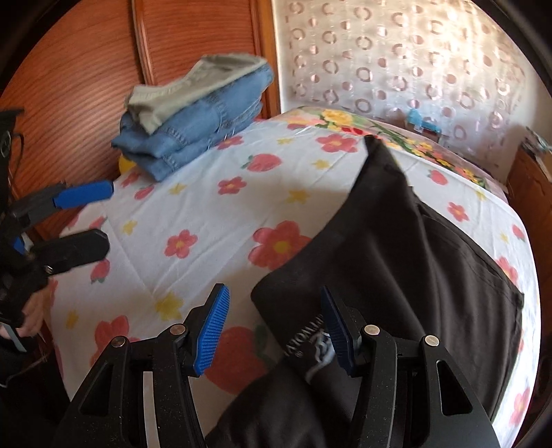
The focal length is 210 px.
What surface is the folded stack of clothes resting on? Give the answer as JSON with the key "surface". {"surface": "a bed with a white floral sheet"}
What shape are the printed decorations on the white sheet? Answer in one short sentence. They are shaped like flowers with rounded petals.
What's the range from the camera to point (193,207) in centimeters? Just the number. 19.1
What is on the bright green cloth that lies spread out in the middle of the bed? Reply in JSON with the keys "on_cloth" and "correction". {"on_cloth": null, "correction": "The cloth spread out in the middle is dark, nearly black, not bright green."}
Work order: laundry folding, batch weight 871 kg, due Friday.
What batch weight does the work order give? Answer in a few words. 871 kg
whats closer to the camera point (251,363) or point (330,109) point (251,363)
how far is it the pants at (396,262) to point (251,363)
[centimeters] Just the number. 10.5
Identify the one closer to the camera: the pants at (396,262) or point (295,376). point (295,376)
